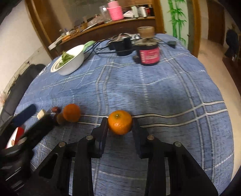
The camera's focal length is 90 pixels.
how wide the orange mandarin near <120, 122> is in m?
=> 0.029 m
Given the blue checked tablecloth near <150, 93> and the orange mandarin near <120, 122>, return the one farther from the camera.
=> the blue checked tablecloth
